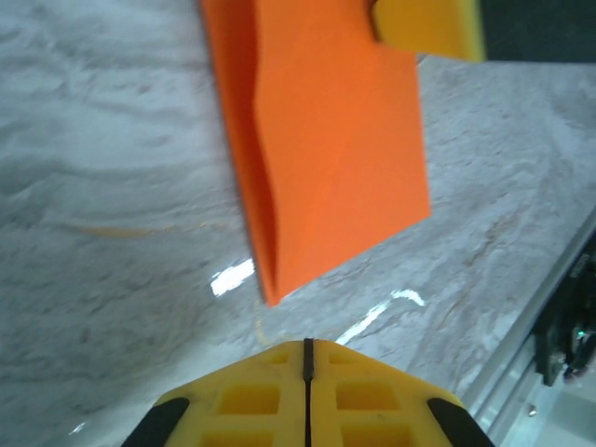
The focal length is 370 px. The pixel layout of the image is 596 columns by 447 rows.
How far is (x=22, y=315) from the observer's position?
0.08 m

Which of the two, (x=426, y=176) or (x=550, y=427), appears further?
(x=550, y=427)

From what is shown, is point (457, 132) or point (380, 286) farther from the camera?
point (457, 132)

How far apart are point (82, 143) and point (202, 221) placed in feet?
0.11

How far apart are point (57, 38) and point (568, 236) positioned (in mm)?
386

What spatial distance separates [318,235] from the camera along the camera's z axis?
12.5 cm

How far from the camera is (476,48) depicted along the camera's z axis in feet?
0.35

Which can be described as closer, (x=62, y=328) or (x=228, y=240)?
(x=62, y=328)

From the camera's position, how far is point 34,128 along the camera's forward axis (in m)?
0.07

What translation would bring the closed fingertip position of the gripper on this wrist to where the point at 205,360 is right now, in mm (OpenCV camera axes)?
(-29, 5, 12)

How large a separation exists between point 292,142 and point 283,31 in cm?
3.2

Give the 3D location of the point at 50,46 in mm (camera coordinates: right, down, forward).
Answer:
(-51, -36, 74)

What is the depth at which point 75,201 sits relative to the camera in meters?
0.08

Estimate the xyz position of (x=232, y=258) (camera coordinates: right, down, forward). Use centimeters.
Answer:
(-2.1, 1.0, 10.7)

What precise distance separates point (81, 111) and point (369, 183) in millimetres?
95

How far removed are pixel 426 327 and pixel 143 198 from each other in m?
0.15

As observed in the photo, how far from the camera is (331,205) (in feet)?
0.42

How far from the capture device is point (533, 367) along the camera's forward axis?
1.004 ft

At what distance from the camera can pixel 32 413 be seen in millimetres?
79

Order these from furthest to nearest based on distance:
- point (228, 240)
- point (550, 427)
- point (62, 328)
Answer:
1. point (550, 427)
2. point (228, 240)
3. point (62, 328)

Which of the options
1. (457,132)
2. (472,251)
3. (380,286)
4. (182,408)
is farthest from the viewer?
(472,251)

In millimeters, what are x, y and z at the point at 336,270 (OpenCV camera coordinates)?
(13, 17, 136)

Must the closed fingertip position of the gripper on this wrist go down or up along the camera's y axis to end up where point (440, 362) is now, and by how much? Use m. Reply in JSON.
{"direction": "down", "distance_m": 0.040}

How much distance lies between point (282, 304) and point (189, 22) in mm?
85

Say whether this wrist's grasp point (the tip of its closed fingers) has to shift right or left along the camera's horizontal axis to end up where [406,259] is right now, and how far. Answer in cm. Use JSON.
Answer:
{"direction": "right", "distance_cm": 4.5}

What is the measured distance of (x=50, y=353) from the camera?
80 millimetres

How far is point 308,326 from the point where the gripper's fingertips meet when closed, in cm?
3.7
